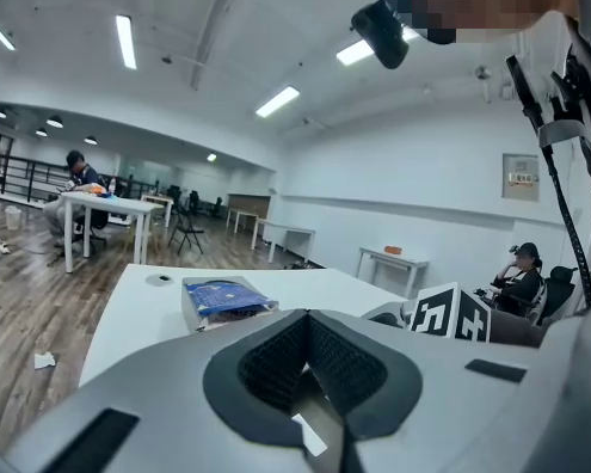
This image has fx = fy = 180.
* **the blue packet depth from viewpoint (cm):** 22
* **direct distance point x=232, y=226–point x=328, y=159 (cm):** 415
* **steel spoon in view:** No.
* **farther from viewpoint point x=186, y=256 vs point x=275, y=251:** point x=275, y=251
